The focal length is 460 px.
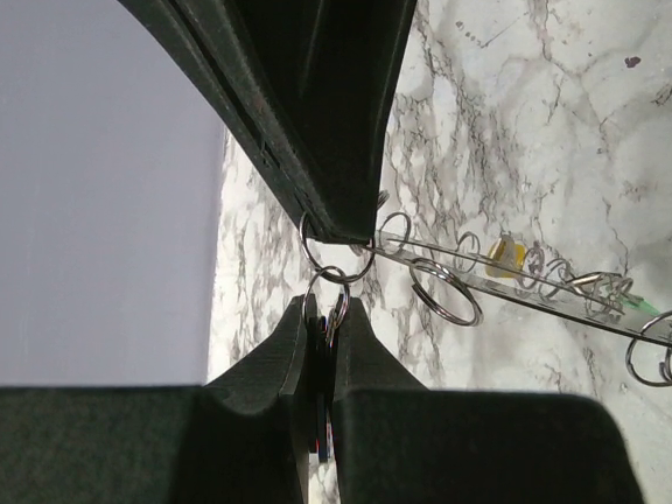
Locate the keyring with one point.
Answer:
[473, 306]

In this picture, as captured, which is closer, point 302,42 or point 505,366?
point 302,42

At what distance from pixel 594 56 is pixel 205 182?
0.560 m

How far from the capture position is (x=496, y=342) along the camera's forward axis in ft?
1.150

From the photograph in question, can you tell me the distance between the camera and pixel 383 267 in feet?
1.462

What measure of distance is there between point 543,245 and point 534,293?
36mm

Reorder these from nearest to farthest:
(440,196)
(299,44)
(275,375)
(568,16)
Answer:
(275,375) → (299,44) → (568,16) → (440,196)

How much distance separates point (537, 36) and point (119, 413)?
1.316 feet

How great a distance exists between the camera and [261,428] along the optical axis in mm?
47

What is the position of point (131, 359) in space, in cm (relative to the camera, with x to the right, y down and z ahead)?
(-28.1, 14.8, 63.4)

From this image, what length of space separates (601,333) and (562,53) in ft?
0.674

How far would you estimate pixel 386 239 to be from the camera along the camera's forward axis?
441 mm

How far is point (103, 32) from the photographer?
0.626 meters

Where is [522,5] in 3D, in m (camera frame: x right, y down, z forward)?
(0.150, -0.199, 0.360)

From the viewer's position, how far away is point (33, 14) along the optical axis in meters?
0.572

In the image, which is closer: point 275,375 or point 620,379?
point 275,375

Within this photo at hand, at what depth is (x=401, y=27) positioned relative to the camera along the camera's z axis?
0.374 feet

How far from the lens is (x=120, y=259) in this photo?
24.81 inches
